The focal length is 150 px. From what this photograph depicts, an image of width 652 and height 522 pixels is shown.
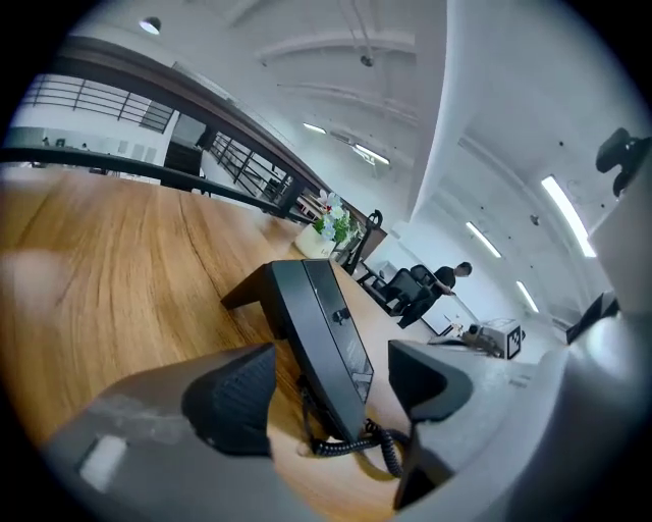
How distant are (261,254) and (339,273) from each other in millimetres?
287

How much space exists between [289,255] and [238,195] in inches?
13.04

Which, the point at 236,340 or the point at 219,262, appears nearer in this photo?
the point at 236,340

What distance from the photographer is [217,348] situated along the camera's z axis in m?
0.13

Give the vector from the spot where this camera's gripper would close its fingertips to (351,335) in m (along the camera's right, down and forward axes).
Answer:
(0.020, 0.043, 0.081)

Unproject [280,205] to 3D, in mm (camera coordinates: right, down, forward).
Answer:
(-243, -281, 701)

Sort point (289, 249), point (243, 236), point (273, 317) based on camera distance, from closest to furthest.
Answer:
point (273, 317) → point (243, 236) → point (289, 249)

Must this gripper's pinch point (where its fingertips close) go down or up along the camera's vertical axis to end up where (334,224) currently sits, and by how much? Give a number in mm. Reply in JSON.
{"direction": "up", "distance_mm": 157}

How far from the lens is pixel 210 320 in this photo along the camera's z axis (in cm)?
14.4

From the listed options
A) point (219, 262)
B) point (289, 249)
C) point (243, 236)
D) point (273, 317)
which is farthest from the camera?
point (289, 249)

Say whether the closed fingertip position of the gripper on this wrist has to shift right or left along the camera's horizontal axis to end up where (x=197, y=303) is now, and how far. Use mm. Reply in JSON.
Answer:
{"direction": "left", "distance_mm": 167}

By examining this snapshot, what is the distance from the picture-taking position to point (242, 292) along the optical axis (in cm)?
15.0

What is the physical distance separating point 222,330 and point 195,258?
124 mm

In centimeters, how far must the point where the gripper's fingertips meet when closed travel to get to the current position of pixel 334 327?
6.2

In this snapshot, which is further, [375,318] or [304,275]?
[375,318]

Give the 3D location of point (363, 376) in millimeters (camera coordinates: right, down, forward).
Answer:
(43, 149, 172)

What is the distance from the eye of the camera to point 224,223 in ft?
1.00

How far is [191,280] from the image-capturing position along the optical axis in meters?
0.16

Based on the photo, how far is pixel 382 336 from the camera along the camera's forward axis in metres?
0.38

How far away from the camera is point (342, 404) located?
125mm

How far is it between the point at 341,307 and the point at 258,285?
4.36 inches

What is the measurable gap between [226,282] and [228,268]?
3.3 centimetres

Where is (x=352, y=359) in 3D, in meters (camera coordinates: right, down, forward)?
(0.027, 0.119, 0.170)

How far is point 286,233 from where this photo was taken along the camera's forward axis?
0.49 metres

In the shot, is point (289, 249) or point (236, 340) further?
point (289, 249)

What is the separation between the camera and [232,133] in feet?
0.99

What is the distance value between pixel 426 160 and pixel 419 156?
10.3 centimetres
